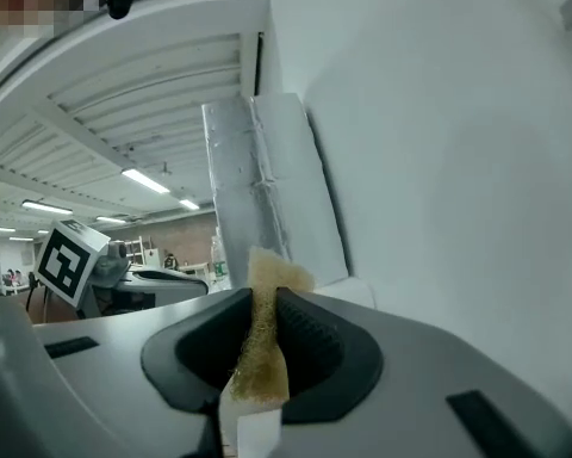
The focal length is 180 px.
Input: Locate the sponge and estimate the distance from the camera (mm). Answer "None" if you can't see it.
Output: column 263, row 348, 104 millimeters
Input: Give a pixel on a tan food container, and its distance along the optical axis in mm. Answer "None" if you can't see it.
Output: None
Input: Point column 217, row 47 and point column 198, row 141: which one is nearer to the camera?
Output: point column 217, row 47
